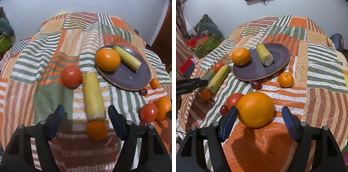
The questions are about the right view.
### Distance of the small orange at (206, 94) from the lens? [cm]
20.1

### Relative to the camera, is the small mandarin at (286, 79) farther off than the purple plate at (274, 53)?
no

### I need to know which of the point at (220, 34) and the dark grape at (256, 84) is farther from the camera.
point at (220, 34)

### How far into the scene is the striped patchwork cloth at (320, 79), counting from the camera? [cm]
16.8

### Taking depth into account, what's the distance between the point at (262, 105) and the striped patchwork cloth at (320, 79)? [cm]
16.6

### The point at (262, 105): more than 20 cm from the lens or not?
no

